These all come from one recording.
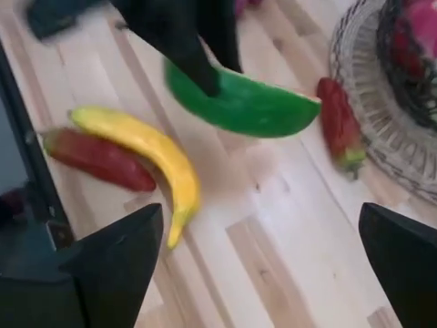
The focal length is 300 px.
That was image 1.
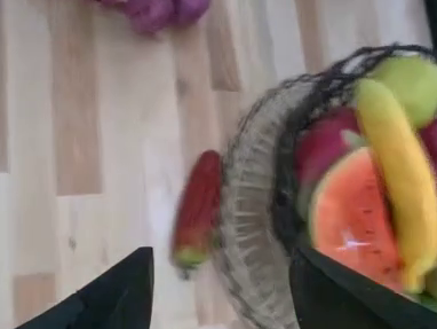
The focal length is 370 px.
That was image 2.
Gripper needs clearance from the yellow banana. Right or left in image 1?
right
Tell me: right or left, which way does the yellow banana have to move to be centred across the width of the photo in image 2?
left
